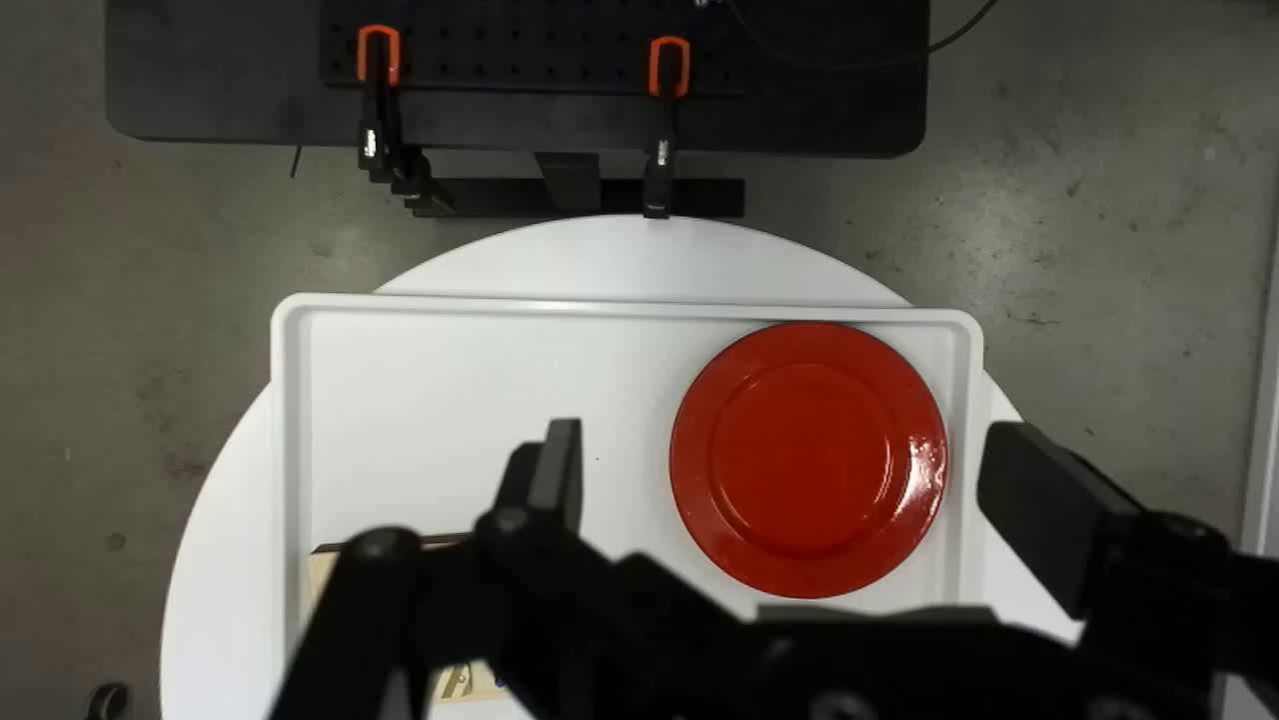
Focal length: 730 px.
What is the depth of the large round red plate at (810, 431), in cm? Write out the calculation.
Actual size ≈ 25.8 cm
Opposite edges: (670, 460), (945, 460)
Apparent size = 945 - 670 = 275 px
Depth = focal length × actual size / apparent size = 730 × 25.8 / 275 = 68.5 cm
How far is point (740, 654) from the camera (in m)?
0.081
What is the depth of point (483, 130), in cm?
54.8
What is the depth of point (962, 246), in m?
1.505
